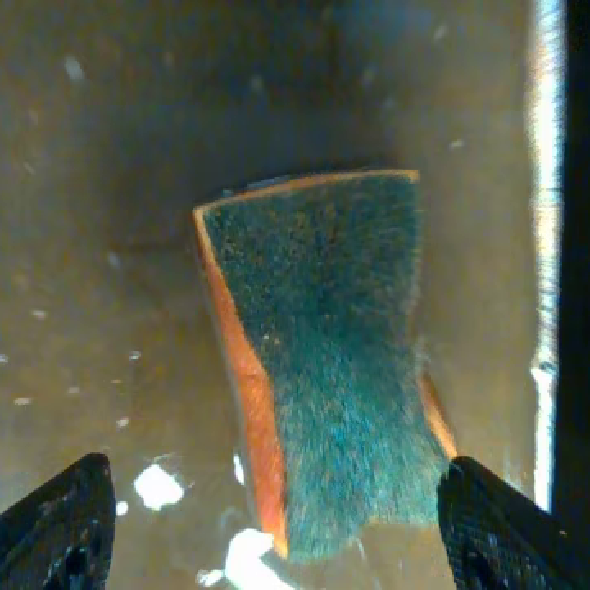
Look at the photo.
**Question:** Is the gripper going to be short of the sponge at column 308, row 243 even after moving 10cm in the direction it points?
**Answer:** no

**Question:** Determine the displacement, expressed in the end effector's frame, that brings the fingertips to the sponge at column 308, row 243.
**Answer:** 0.8cm to the right / 3.0cm up / 4.2cm forward

